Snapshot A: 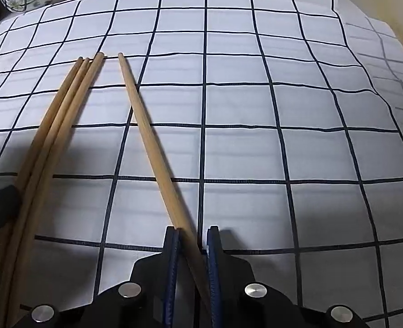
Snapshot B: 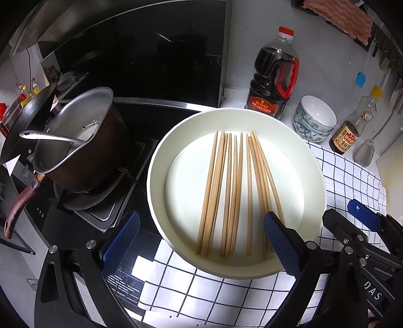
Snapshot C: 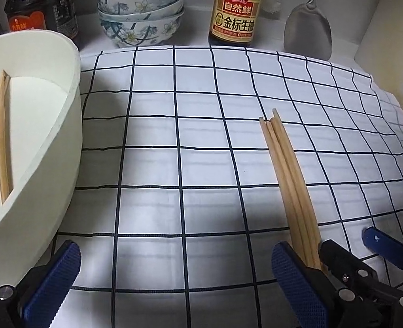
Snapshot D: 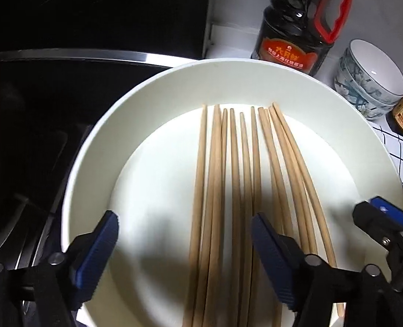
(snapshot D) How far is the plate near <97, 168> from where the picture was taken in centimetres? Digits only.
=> 15.7
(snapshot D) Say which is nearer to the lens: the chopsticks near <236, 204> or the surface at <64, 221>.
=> surface at <64, 221>
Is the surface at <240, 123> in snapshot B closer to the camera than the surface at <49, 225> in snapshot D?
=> Nope.
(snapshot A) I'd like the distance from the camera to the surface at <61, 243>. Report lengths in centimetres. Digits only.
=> 12.5
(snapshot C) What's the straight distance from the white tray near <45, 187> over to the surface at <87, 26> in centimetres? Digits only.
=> 34.0
